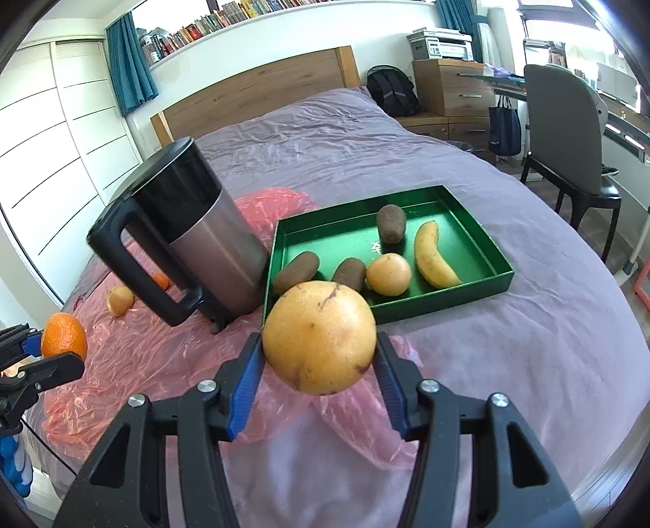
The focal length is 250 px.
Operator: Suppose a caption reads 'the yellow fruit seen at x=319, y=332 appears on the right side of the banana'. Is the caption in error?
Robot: Yes.
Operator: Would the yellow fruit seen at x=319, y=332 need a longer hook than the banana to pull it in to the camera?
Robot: No.
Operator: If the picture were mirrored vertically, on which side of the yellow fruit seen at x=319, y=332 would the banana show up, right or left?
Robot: Right.
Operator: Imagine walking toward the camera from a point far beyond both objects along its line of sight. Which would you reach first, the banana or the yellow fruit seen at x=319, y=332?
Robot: The banana.
